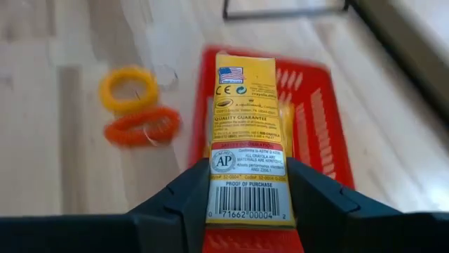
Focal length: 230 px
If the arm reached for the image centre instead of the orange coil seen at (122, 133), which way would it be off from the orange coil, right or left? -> right
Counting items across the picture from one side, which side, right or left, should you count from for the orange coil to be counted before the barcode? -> left
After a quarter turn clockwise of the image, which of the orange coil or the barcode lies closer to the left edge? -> the barcode
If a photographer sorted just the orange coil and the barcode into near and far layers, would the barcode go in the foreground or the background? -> the foreground
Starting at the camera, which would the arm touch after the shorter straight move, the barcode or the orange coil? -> the barcode
